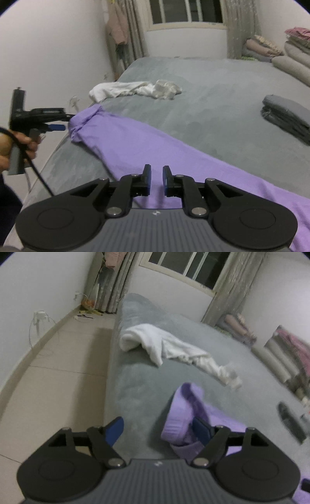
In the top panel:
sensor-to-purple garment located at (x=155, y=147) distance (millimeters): 263
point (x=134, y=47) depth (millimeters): 1995
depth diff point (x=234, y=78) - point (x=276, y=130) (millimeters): 345
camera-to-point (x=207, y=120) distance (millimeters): 330
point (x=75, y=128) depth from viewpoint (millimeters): 318
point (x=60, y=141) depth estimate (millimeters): 996
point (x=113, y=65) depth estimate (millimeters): 2171
